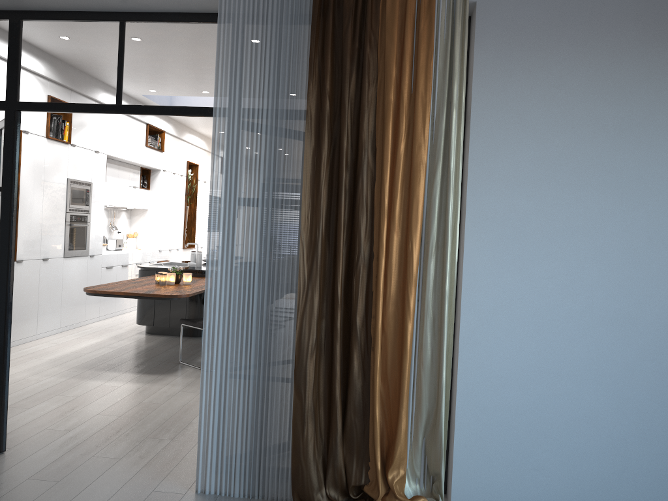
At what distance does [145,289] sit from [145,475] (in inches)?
102

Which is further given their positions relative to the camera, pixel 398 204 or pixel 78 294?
pixel 78 294

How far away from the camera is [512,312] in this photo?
9.94ft

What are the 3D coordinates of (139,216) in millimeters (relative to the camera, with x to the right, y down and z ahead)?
(-3461, -341, 10312)

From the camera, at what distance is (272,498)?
10.2ft

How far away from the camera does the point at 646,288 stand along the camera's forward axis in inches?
117

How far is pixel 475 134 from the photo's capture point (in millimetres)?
3047

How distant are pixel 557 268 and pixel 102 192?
6879 millimetres

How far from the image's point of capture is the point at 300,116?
122 inches

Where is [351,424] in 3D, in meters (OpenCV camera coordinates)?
(0.09, 0.97, 2.98)

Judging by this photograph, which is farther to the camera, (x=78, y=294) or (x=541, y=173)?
(x=78, y=294)

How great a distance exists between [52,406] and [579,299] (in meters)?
3.87

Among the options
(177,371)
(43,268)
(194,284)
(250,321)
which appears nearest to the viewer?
(250,321)

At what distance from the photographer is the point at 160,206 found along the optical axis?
33.7ft

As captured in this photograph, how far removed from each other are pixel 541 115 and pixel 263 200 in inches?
60.1

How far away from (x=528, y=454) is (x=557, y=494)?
0.25 metres

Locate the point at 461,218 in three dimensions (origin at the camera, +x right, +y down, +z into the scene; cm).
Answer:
(71, -10, 323)

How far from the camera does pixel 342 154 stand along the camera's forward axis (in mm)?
2953

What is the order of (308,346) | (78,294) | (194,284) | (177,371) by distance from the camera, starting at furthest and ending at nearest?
1. (78,294)
2. (194,284)
3. (177,371)
4. (308,346)

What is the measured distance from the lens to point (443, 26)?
9.87 ft

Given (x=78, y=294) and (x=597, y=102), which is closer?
(x=597, y=102)

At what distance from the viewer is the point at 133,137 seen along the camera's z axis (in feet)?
29.8

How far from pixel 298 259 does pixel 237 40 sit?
124 centimetres
